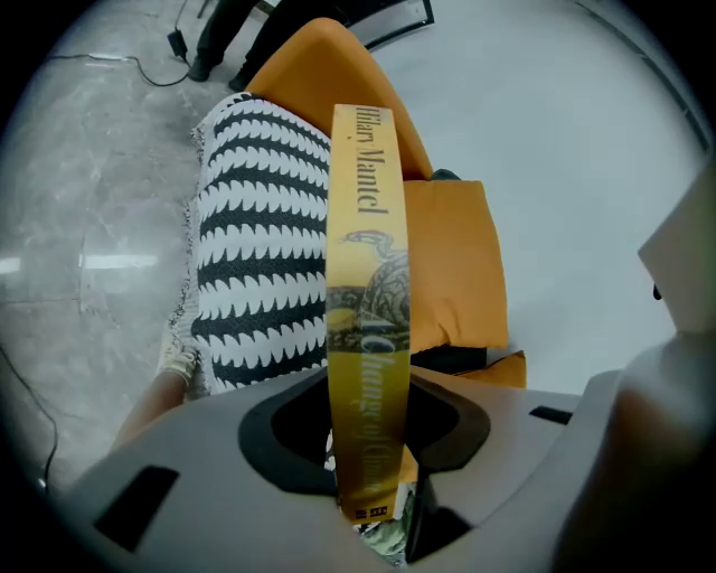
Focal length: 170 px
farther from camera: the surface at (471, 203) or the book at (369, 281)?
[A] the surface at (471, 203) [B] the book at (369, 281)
A
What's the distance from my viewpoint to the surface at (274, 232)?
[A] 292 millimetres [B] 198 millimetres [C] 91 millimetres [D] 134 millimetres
B
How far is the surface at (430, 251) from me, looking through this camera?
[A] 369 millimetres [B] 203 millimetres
A
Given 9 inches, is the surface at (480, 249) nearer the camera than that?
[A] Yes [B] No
B
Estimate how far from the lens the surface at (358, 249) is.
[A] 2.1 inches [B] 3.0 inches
B
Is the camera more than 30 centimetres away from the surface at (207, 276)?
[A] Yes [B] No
B
